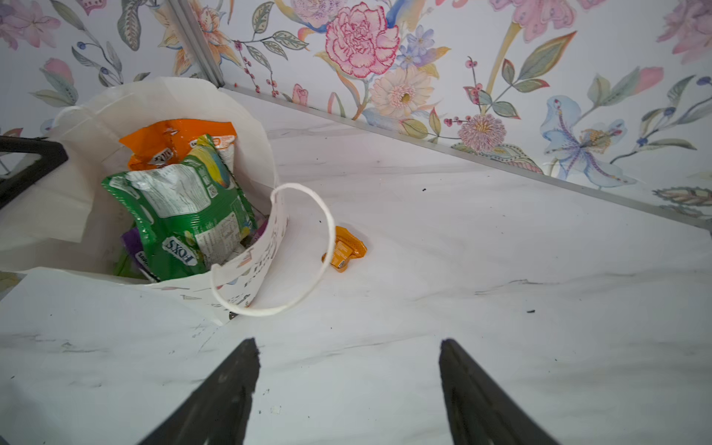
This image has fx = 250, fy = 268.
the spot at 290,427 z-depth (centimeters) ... 33.3
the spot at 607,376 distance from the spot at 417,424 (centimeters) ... 27.6
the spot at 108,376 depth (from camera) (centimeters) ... 37.0
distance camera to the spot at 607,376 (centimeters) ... 34.8
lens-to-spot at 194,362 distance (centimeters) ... 37.5
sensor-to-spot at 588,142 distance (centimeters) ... 47.1
